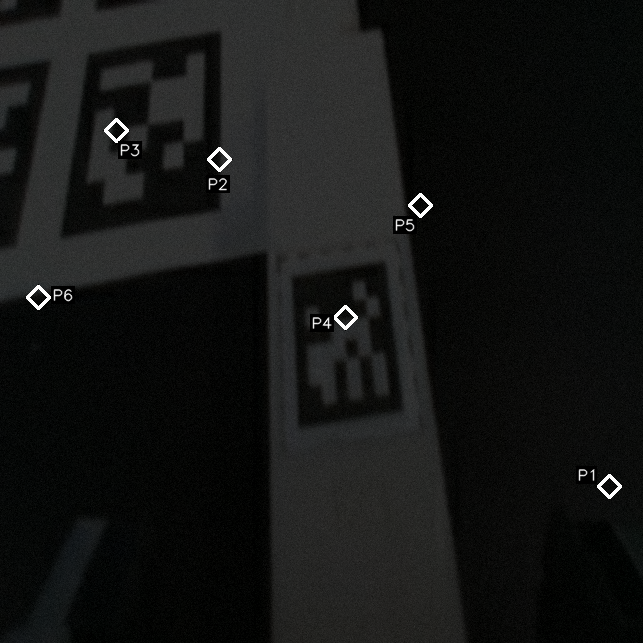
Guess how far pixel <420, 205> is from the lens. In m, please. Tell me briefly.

Around 0.138 meters.

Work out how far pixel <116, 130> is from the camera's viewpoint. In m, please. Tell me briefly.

Depth: 0.152 meters.

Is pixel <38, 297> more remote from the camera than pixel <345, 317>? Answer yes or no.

yes

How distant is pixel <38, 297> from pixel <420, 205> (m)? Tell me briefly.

Looks like 0.113 meters.

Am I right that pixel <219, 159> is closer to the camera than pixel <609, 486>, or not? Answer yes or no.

no

